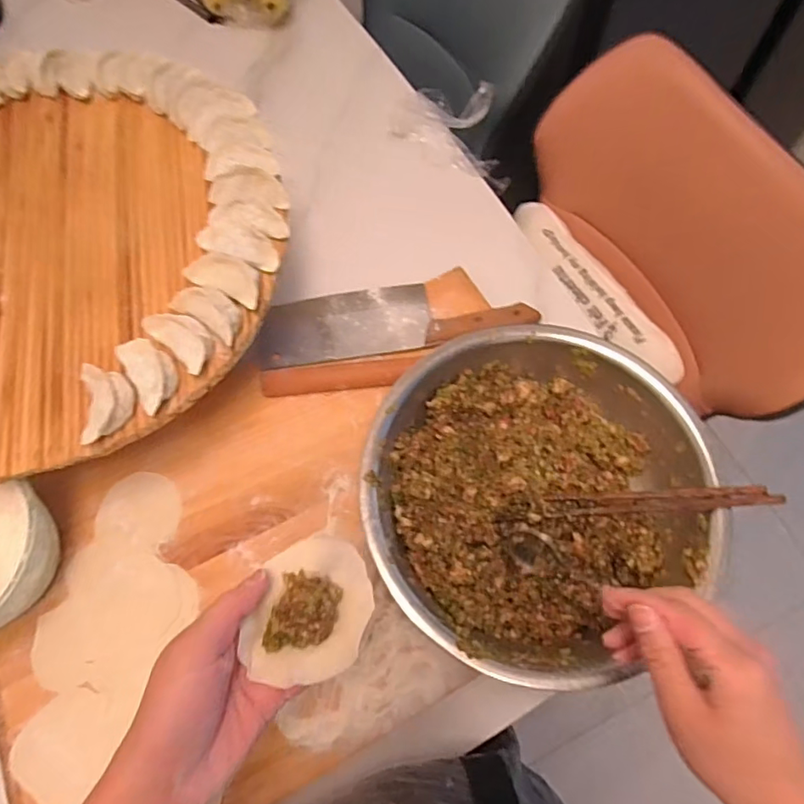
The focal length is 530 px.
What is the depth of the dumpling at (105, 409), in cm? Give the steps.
Edges: (89, 364), (89, 444)
Physical size ≈ 6.3 cm
Apparent size = 444 − 364 = 80 px
Depth = focal length × physical size / apparent size = 530 × 6.3 / 80 = 41.7 cm
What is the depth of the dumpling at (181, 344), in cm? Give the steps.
Edges: (145, 318), (202, 371)
Physical size ≈ 6.3 cm
Apparent size = √((202 − 145)² + (371 − 318)²) = 78 px
Depth = focal length × physical size / apparent size = 530 × 6.3 / 78 = 42.8 cm
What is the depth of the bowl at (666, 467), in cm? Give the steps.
Edges: (361, 512), (726, 512)
Physical size ≈ 32.8 cm
Apparent size = 726 − 361 = 365 px
Depth = focal length × physical size / apparent size = 530 × 32.8 / 365 = 47.6 cm
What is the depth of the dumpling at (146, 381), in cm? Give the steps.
Edges: (120, 344), (155, 415)
Physical size ≈ 6.3 cm
Apparent size = √((155 − 120)² + (415 − 344)²) = 79 px
Depth = focal length × physical size / apparent size = 530 × 6.3 / 79 = 42.3 cm
